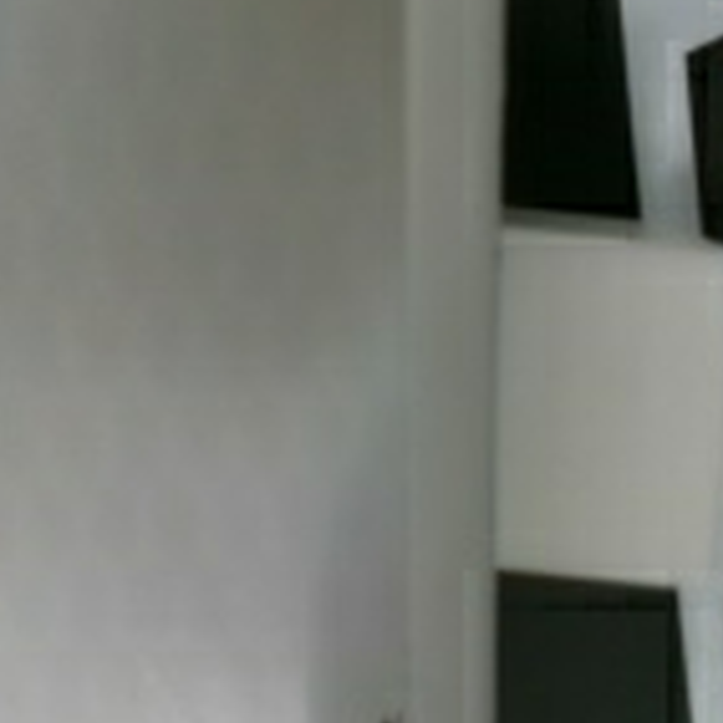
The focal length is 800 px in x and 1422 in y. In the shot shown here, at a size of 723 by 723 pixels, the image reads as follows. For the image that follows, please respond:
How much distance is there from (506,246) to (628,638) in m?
0.07

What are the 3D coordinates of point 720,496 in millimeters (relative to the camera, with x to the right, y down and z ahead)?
(58, 12, 129)

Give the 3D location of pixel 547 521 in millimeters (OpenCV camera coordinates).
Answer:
(30, 15, 128)

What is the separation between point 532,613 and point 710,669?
38mm

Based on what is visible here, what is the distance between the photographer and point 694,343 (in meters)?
0.13

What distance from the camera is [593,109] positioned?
0.496ft

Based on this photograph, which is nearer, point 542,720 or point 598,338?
point 598,338

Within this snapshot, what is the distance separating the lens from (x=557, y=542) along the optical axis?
0.13 metres

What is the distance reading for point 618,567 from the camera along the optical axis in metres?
0.13

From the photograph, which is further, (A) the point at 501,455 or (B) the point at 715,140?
(B) the point at 715,140

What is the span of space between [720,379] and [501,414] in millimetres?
35

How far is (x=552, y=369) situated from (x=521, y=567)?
19 mm

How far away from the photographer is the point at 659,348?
12.6 centimetres

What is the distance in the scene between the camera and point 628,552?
129 millimetres

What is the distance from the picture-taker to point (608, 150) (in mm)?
152

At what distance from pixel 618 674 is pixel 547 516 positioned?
0.05m

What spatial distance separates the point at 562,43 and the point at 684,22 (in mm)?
23

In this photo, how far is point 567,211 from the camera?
0.15 m

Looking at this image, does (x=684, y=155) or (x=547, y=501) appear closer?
(x=547, y=501)

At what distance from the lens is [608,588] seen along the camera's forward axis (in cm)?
16.1

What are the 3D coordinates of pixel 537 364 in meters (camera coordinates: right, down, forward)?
(0.028, 0.000, 0.126)
